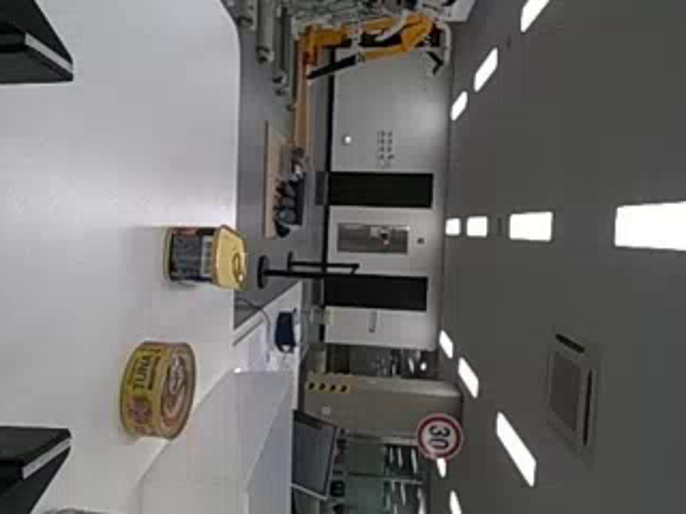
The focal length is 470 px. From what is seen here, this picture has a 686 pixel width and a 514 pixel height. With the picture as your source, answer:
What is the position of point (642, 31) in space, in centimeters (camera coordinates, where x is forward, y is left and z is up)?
(338.7, -205.1, 156.7)

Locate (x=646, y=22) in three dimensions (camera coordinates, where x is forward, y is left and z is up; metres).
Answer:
(3.356, -2.060, 1.610)

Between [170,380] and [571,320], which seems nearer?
[170,380]

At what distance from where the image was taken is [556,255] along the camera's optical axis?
14.994 feet

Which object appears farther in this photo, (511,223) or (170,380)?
(511,223)

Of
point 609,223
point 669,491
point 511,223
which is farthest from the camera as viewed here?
point 511,223

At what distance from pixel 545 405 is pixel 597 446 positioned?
35.59 inches

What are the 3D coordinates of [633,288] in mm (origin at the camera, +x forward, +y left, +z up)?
(3265, -1918, -207)

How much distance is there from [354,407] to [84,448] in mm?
8554

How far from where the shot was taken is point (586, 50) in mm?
4234

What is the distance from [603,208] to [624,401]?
4.632 feet

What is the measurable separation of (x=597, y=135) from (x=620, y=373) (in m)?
1.859

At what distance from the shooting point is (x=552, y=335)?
457.2 centimetres

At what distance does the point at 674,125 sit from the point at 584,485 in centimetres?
270.7

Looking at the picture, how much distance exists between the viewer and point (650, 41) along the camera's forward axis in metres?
3.277

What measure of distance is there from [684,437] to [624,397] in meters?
0.575

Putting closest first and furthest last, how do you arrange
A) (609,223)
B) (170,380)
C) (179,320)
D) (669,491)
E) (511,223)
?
(170,380)
(179,320)
(669,491)
(609,223)
(511,223)

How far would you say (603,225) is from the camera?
370.2 cm

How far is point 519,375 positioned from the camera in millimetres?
5361

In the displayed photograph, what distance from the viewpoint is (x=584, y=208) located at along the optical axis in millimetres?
4033

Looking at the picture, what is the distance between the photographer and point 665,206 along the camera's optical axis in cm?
293.8

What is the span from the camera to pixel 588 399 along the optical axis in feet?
12.366

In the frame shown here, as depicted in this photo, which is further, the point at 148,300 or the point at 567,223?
the point at 567,223
